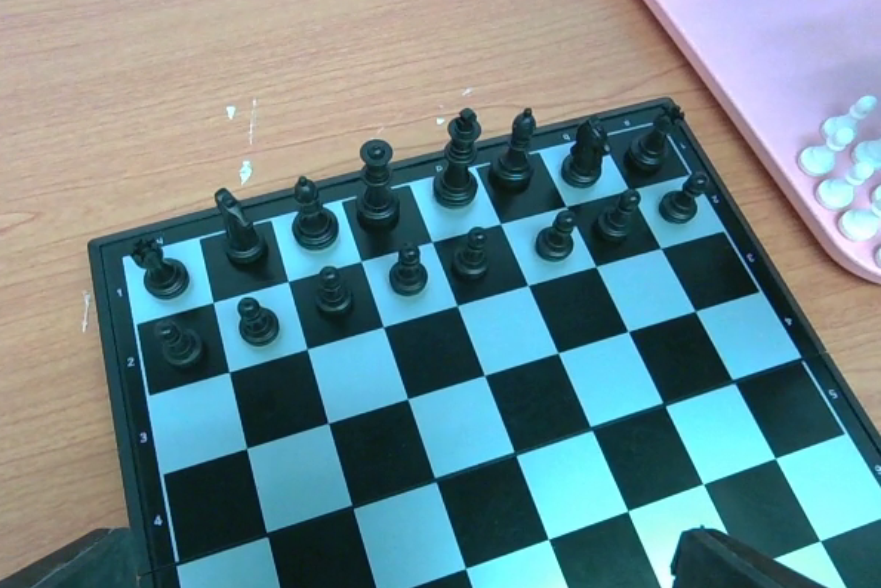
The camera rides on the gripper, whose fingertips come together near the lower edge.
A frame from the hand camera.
need to line the fingers up with the white pawn at (816, 160), which way, left or right?
(A) right
(B) left
A
Could you work out how far sideways the hand must move to line up with the glossy checked board at (422, 502), in millimeters?
6 mm right
How far must I push the gripper forward so the fingertips line up with the pink tray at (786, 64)?
(A) 582 mm
(B) 276 mm
B
If I want the fingers aimed exactly at the pink tray, how do I shift them without going forward?
(A) 205 mm left / 85 mm down
(B) 205 mm left / 85 mm up
(C) 205 mm right / 85 mm down
(D) 205 mm right / 85 mm up
D
The glossy checked board at (422, 502): still ahead of the fingertips after they advance 40 mm in the direction they face?
(A) Yes
(B) No
A
